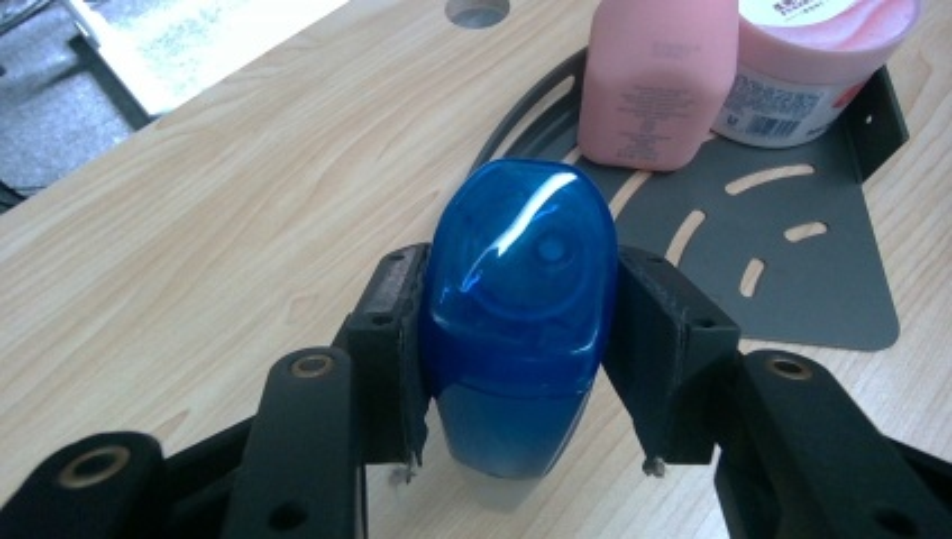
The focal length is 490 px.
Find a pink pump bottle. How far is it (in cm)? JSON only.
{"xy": [663, 41], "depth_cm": 21.4}
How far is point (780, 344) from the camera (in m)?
0.239
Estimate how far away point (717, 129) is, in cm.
29.6
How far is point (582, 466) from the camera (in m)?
0.216
